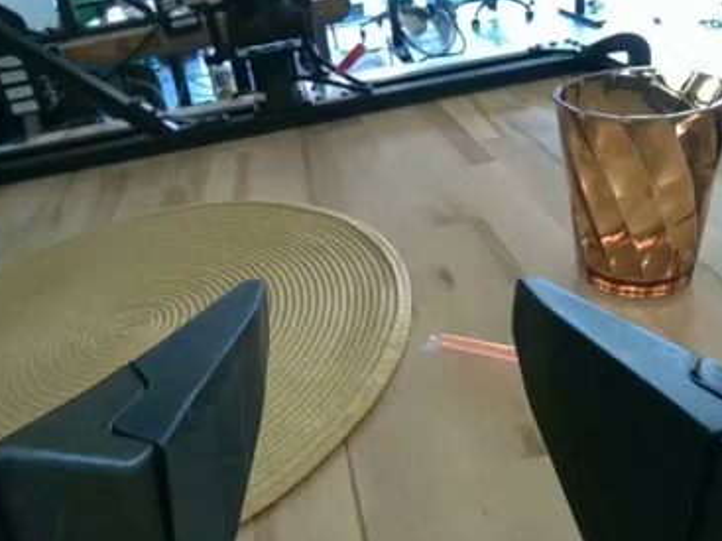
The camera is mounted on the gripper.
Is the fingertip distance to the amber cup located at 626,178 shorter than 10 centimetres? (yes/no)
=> no
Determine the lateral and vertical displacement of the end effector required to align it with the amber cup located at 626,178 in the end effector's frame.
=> right by 13.5 centimetres, then down by 4.8 centimetres
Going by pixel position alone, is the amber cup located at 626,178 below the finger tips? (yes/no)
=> no
